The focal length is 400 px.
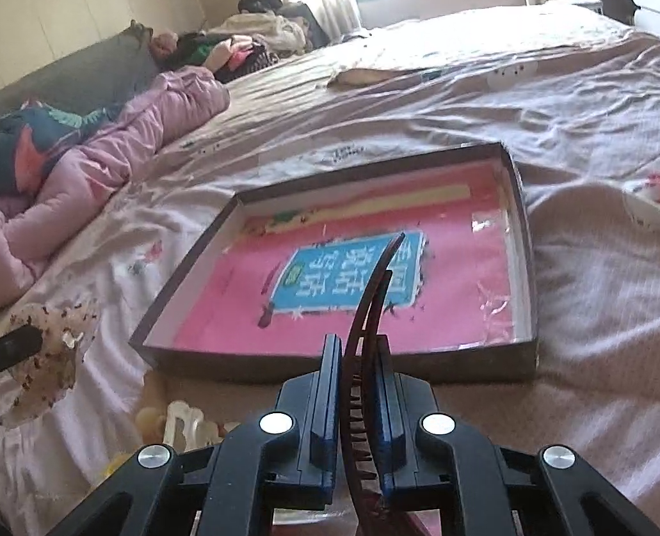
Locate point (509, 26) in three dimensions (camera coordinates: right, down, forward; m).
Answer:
(0.519, -0.706, 0.903)

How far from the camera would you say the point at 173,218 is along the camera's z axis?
1.796 ft

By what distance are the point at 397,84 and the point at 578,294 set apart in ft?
1.847

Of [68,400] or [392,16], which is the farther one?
[392,16]

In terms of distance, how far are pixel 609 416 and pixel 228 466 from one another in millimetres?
179

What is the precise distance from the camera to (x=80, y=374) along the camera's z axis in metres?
0.324

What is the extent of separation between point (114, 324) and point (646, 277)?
487 millimetres

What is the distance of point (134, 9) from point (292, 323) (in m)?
2.747

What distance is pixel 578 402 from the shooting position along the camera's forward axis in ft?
0.530

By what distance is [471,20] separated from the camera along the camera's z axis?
114.2cm

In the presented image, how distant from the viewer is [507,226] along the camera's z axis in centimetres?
29.0

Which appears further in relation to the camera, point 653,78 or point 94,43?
point 94,43

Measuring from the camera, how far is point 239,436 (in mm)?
70

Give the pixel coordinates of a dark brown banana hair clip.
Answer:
(374, 316)

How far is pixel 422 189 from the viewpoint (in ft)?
1.206

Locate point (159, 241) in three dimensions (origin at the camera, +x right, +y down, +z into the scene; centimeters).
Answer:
(-23.8, -3.5, 51.1)

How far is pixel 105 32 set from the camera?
179.6 centimetres

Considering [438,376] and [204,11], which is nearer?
[438,376]

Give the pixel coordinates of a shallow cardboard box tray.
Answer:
[527,271]
